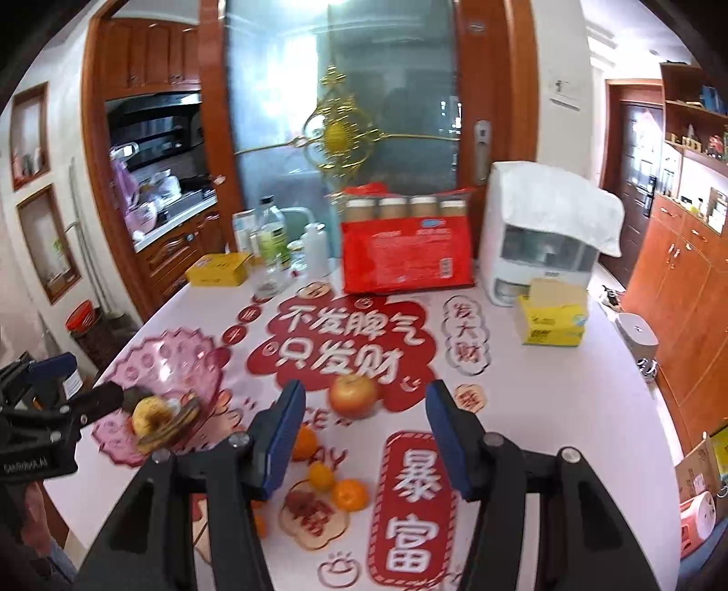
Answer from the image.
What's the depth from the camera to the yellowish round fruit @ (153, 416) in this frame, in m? About 0.29 metres.
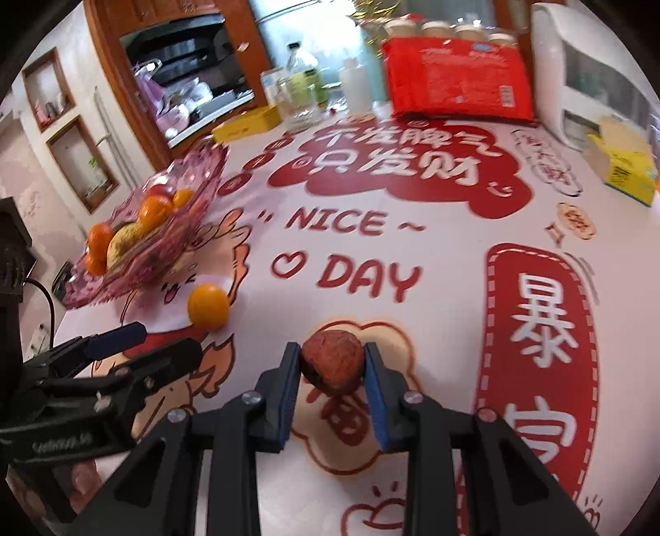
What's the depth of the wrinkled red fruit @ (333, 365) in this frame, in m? About 0.11 metres.
